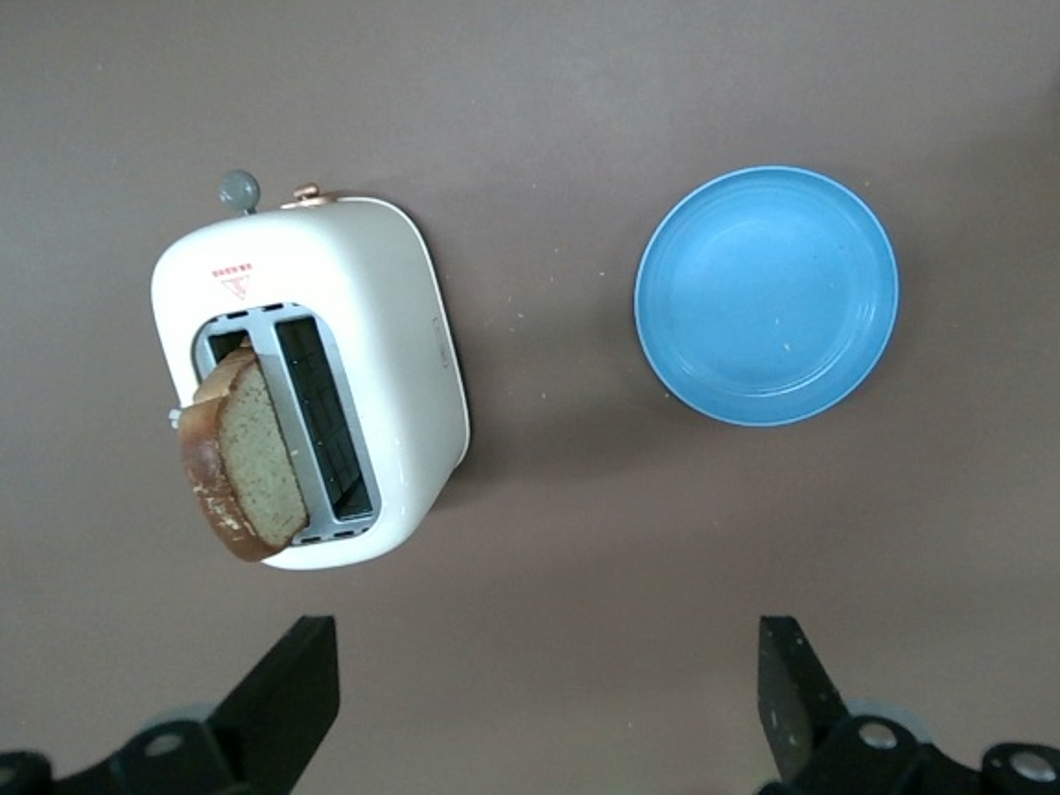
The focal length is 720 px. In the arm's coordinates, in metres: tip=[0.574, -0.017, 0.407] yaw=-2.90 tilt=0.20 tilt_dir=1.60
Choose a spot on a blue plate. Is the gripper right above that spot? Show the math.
Blue plate: at (765, 296)
Where the gripper would land: (604, 292)
Offset right in the image ~ 0.124 m
Offset up in the image ~ -0.002 m
Image right, in the arm's axes = (cos(yaw), sin(yaw)) = (cos(-2.90), sin(-2.90)) = (-0.971, -0.239)
Image up, in the arm's axes = (-sin(yaw), cos(yaw)) = (0.239, -0.971)
Move = offset right * image right + offset up * image up = 0.124 * (-0.971, -0.239) + (-0.002) * (0.239, -0.971) = (-0.121, -0.028) m
Target = tip + move = (0.574, -0.017) + (-0.121, -0.028) = (0.453, -0.045) m
Length of the move = sqrt((-0.121)**2 + (-0.028)**2) = 0.124 m
Lined up (within 0.02 m)? 0.124 >= 0.02, so no
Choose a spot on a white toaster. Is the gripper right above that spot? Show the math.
White toaster: at (397, 318)
Where the gripper would land: (604, 292)
Offset right in the image ~ -0.128 m
Offset up in the image ~ 0.008 m (measured in the arm's xy plane; from this camera angle, the point appears below the landing spot)
Image right, in the arm's axes = (cos(yaw), sin(yaw)) = (cos(-2.90), sin(-2.90)) = (-0.971, -0.239)
Image up, in the arm's axes = (-sin(yaw), cos(yaw)) = (0.239, -0.971)
Move = offset right * image right + offset up * image up = -0.128 * (-0.971, -0.239) + 0.008 * (0.239, -0.971) = (0.126, 0.023) m
Target = tip + move = (0.574, -0.017) + (0.126, 0.023) = (0.700, 0.006) m
Length of the move = sqrt(0.126**2 + 0.023**2) = 0.128 m
Lined up (within 0.02 m)? 0.128 >= 0.02, so no
